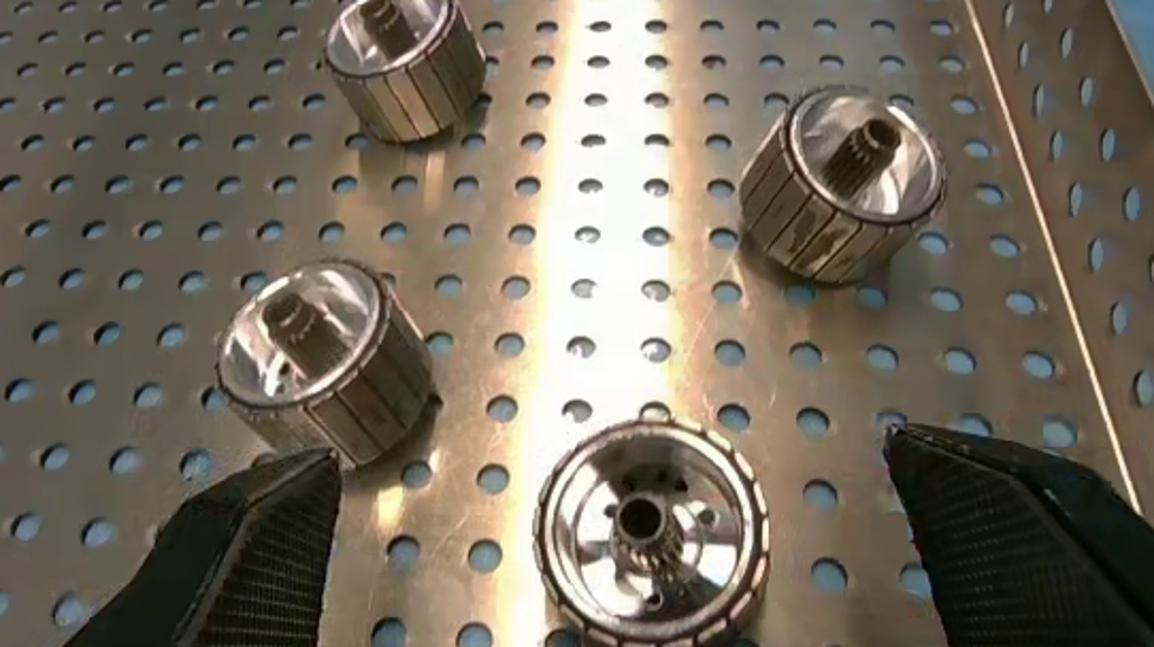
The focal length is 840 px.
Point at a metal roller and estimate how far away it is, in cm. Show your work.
Location: (322, 365)
Endpoints: (270, 286), (381, 453)
Span in the image = √((381 - 270)² + (453 - 286)²) = 201 px
Physical span ≈ 3.6 cm
Depth = focal length × physical span / span in the image = 840 × 3.6 / 201 = 15.0 cm
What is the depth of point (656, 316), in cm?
17.2
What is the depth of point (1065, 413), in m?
0.155
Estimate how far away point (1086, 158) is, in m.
0.166
